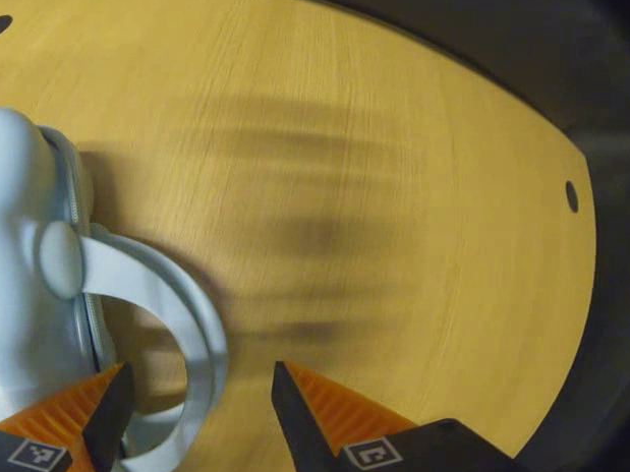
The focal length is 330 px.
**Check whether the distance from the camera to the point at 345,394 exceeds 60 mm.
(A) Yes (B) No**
A

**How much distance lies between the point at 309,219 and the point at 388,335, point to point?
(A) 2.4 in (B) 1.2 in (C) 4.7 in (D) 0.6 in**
C

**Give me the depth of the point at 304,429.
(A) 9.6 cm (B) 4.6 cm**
A

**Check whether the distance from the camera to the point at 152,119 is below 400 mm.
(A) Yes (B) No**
A

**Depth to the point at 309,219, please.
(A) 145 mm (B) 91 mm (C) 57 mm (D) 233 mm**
D

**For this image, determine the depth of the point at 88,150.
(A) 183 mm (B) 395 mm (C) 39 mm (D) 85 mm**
A

